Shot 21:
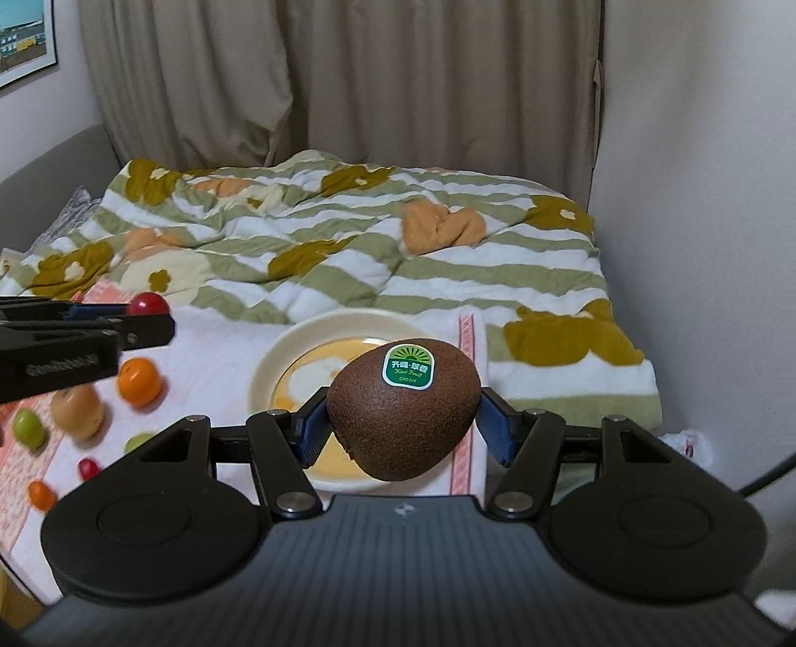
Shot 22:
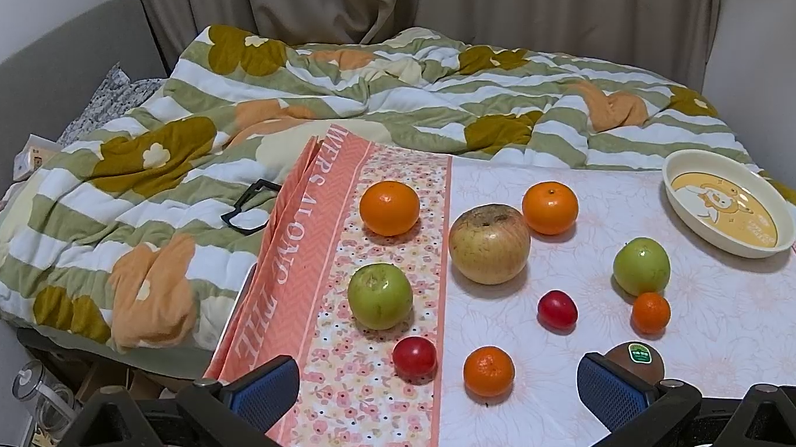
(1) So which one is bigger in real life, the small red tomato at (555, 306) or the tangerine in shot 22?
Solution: the tangerine
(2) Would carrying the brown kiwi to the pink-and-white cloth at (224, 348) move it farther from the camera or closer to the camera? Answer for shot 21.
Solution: farther
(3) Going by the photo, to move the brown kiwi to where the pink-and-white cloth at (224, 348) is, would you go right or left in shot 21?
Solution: left
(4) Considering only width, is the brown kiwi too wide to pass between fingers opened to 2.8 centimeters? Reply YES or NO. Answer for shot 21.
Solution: YES
